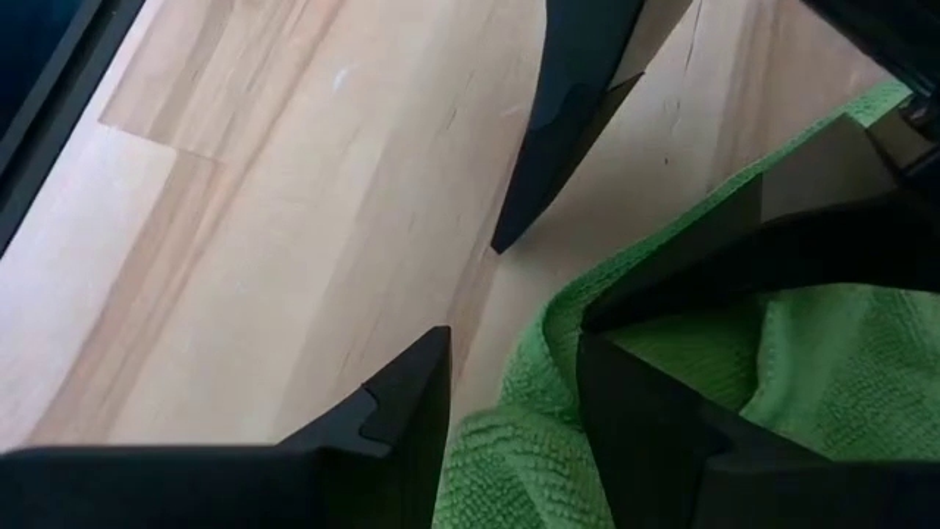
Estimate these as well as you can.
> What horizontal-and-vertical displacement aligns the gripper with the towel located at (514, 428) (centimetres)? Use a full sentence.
Pointing the fingers straight at the towel located at (514, 428) calls for a shift of 0.0 cm left and 1.8 cm down.
